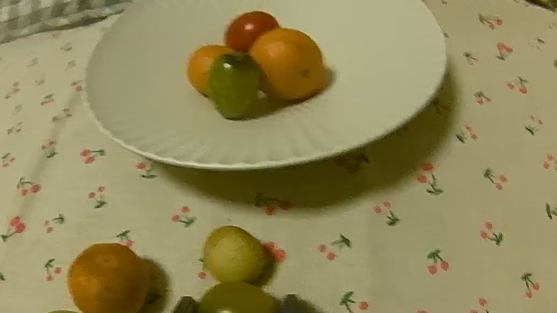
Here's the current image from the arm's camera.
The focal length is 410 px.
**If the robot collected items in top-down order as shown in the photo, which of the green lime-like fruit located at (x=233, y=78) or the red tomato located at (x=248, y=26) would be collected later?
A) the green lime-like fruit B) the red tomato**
A

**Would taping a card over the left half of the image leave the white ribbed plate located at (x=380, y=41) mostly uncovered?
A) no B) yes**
B

